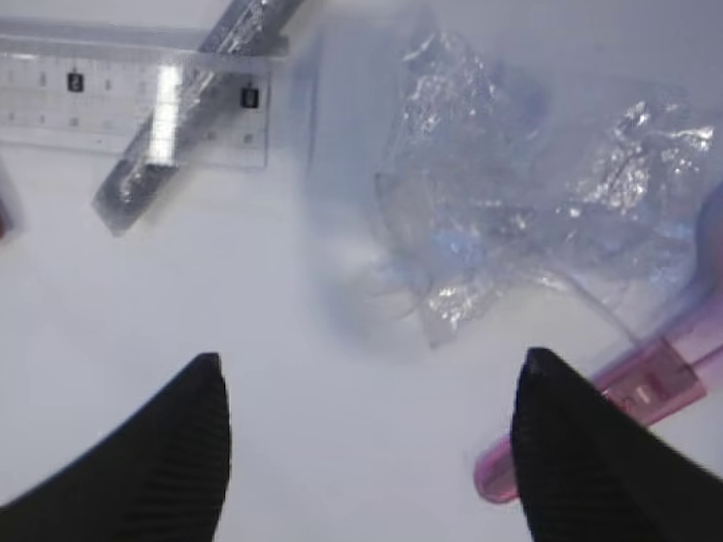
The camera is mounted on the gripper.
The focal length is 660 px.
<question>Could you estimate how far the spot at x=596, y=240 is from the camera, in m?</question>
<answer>0.177</answer>
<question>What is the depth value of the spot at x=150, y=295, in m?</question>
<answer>0.212</answer>
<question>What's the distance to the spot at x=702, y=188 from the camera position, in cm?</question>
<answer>16.7</answer>
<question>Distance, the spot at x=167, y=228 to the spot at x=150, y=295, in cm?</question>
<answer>2.3</answer>
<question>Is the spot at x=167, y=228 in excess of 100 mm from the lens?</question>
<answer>Yes.</answer>
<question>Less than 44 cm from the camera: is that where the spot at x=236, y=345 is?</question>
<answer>Yes.</answer>
